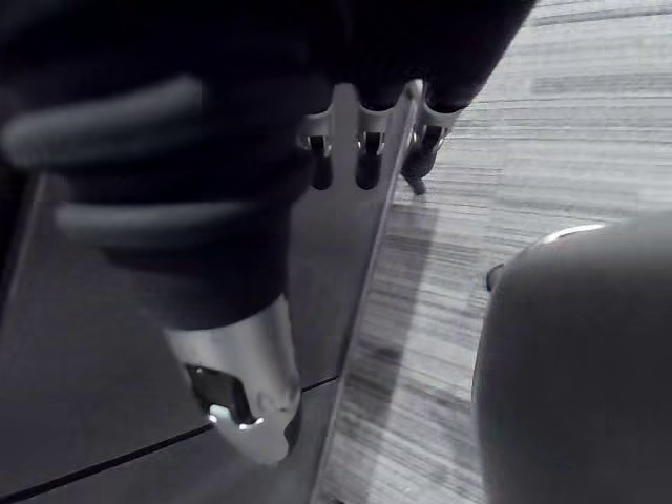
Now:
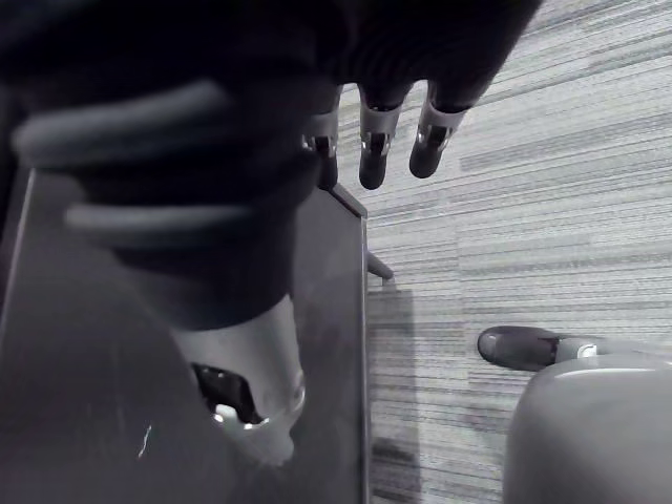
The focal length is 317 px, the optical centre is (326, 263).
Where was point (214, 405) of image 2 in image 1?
on the gripper
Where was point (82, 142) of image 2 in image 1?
on the gripper
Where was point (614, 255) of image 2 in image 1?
[659, 212]
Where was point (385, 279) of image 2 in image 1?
[416, 195]
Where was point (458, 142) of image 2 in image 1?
[537, 59]
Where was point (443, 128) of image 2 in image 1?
on the gripper
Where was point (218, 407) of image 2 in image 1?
on the gripper
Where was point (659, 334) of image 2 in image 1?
out of view
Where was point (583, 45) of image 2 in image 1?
out of view
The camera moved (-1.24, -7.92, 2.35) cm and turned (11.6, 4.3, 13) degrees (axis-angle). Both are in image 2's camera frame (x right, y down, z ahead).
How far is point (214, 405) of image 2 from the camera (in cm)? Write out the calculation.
Same point in image 1: it moves with the camera, so can't triangulate
Depth by eye ≈ 7.7 cm
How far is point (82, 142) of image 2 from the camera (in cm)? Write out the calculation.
Same point in image 1: it moves with the camera, so can't triangulate
Depth by eye ≈ 4.4 cm
